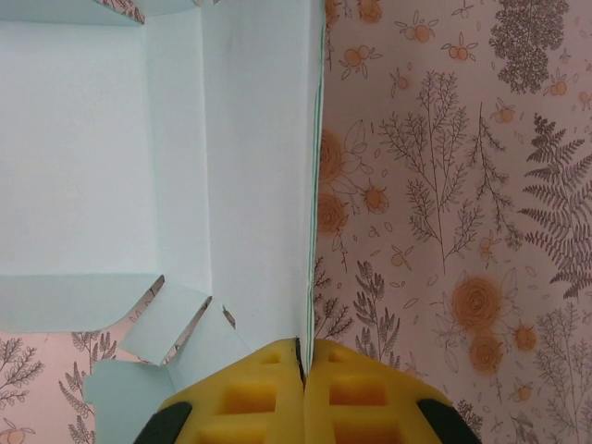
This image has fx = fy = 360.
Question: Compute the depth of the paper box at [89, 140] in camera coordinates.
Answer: Approximately 20.3 centimetres.

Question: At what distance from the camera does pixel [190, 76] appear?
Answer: Approximately 18.9 centimetres.

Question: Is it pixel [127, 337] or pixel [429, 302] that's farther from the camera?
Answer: Pixel [429, 302].

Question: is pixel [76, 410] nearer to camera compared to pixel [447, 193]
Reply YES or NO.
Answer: YES.

